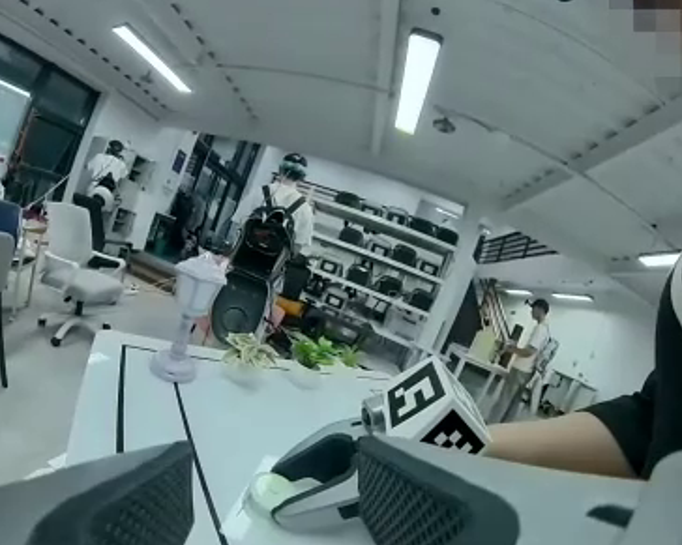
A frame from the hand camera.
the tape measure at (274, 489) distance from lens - 0.23 m
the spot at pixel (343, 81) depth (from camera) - 2.70 m
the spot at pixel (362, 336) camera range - 3.24 m
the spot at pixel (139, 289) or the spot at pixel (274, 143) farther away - The spot at pixel (274, 143)
